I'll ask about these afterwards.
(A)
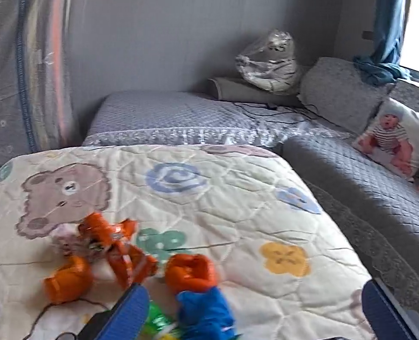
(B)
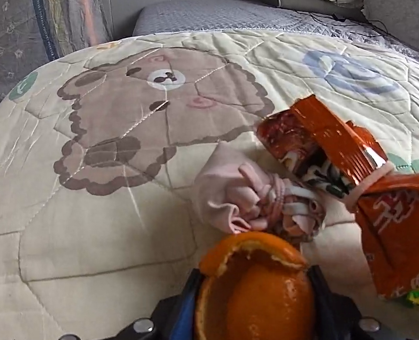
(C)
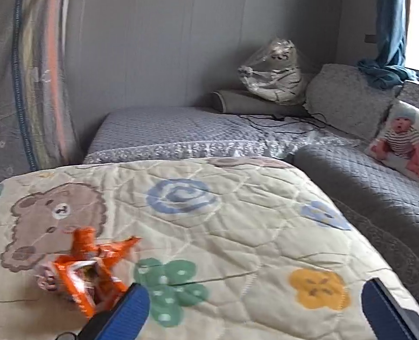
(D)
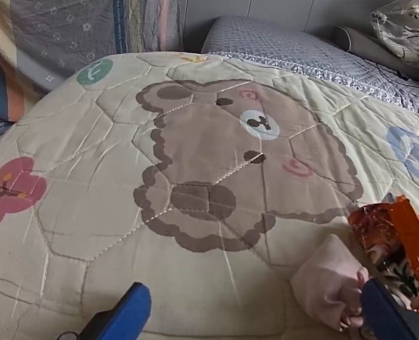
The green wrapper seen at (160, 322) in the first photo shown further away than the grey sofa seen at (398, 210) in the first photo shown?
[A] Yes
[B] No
B
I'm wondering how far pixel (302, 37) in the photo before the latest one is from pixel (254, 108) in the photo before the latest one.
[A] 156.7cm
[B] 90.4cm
B
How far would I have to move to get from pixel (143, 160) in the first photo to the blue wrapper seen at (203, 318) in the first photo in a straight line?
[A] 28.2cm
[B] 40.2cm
B
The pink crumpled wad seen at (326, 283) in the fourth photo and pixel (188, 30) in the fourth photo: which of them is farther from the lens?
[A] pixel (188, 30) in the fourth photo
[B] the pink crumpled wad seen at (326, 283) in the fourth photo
A
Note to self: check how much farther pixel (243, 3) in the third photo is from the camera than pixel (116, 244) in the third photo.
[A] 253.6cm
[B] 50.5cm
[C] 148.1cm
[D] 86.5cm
C
